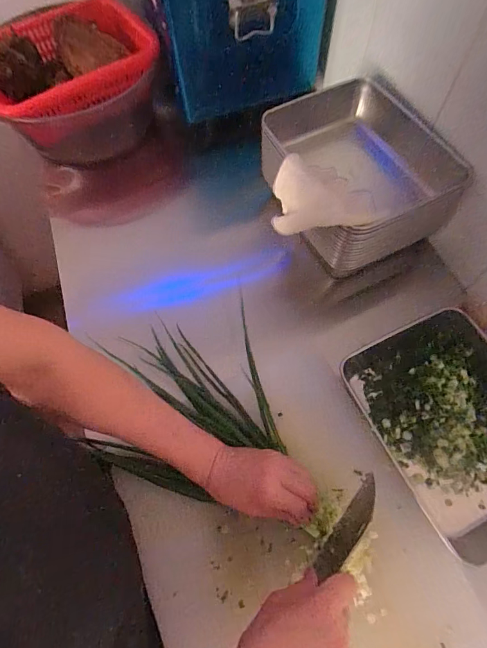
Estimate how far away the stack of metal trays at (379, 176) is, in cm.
54.2
